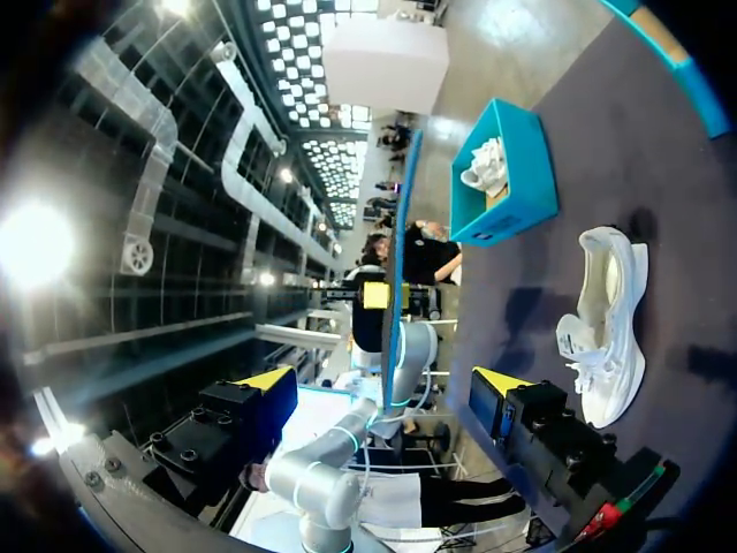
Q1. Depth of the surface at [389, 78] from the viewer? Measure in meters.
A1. 4.180 m

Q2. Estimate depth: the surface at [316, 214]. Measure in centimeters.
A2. 748.9 cm

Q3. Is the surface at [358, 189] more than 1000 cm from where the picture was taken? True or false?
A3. False

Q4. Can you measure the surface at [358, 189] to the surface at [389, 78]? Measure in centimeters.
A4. 367.0 cm

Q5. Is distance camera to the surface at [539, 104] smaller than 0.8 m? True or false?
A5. True

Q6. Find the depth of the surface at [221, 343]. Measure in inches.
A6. 195.8 in

